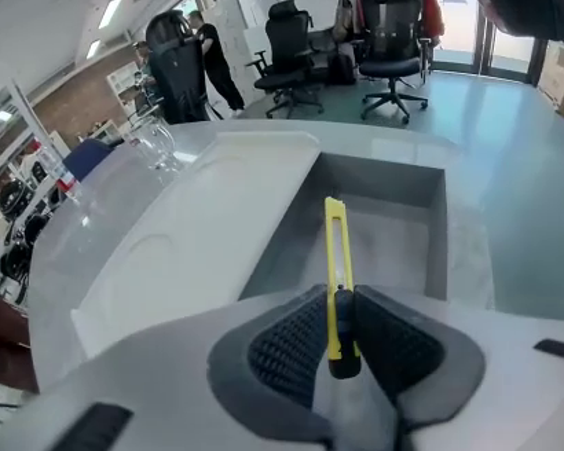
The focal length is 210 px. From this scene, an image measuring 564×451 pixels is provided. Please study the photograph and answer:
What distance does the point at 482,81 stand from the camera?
57.28 inches

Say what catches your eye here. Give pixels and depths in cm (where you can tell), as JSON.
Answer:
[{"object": "utility knife", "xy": [337, 272]}, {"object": "open box", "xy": [374, 179], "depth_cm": 18.8}]

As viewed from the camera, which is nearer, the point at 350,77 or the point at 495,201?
the point at 495,201

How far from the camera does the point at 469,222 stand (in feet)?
0.487

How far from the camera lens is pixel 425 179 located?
15.5 centimetres

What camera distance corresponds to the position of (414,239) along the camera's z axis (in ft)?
0.555

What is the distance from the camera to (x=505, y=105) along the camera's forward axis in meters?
1.112

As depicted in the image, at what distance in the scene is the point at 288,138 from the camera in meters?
0.197

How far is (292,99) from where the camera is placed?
6.379 ft

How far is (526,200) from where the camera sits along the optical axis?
2.291 ft

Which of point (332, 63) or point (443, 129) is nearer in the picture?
point (443, 129)

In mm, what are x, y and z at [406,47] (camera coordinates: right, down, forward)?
(1031, -1586, 1204)

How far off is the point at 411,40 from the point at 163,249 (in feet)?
7.374

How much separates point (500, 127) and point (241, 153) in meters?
2.160

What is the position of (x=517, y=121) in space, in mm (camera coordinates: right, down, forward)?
(2097, -881, 957)

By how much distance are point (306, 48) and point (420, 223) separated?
2362 mm

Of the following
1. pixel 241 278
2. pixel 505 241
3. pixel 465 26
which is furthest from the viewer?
pixel 465 26

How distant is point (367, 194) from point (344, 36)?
2955 millimetres
